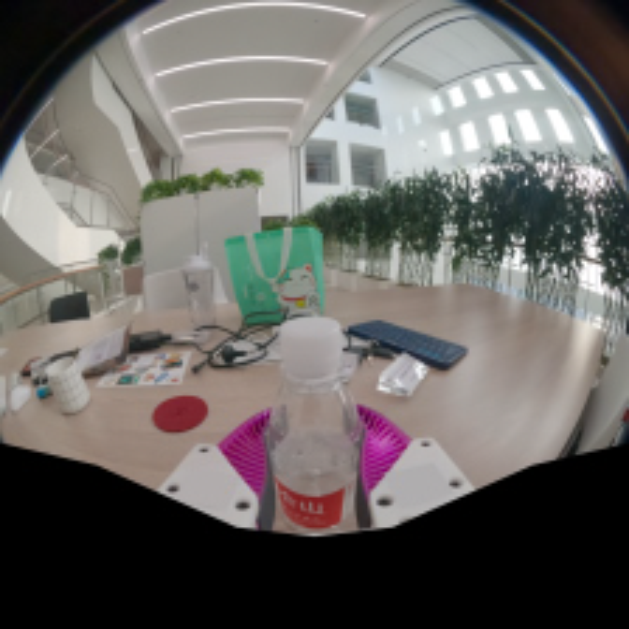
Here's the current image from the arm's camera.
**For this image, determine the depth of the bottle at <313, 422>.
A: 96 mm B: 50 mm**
A

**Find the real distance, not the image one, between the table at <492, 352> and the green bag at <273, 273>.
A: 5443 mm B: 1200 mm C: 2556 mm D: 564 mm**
D

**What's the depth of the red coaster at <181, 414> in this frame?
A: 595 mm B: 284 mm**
B

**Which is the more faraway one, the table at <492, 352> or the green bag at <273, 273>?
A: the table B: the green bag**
B

